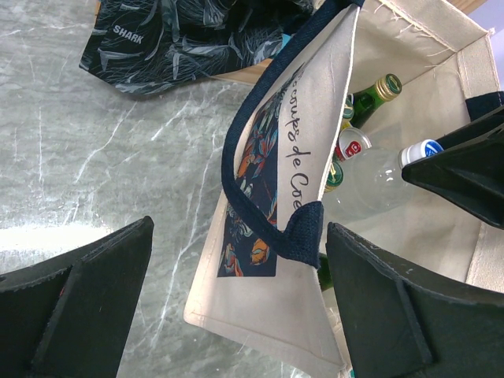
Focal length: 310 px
**Cutting the print down the middle and keeping only the right piece, would you still have most of the red-marked can at (352, 141)?**
yes

**Rotating the image by a full turn, which half holds the red-marked can at (352, 141), left or right?**
right

